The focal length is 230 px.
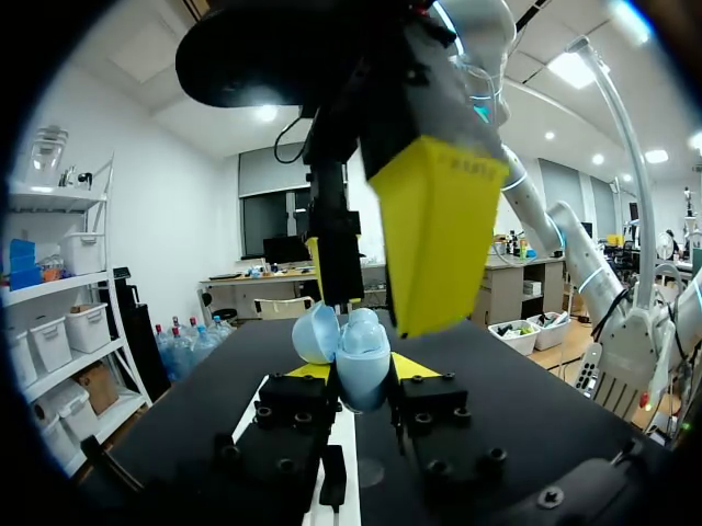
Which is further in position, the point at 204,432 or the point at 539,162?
the point at 539,162

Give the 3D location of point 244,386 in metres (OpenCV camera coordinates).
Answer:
(-0.209, 0.211, 0.332)

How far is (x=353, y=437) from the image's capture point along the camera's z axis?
222 mm

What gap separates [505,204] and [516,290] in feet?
5.99

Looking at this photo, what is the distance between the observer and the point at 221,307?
2701mm

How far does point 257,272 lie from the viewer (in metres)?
2.27

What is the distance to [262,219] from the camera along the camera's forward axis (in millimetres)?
3005

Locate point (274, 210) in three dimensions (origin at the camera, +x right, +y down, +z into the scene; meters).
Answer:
(-1.217, -0.794, 3.007)

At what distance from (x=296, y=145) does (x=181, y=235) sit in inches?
76.26

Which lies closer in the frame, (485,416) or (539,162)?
(485,416)

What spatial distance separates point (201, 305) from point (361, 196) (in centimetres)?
242.2

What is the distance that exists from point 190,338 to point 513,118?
12.979 ft

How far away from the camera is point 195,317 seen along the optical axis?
2.08 metres

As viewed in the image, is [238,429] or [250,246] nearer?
[238,429]

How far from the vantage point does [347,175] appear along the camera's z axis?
2.90m

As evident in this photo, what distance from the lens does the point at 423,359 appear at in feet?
1.33

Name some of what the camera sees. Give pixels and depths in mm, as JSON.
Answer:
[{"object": "case", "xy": [363, 358], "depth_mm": 83}]

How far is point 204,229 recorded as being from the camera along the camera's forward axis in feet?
7.87
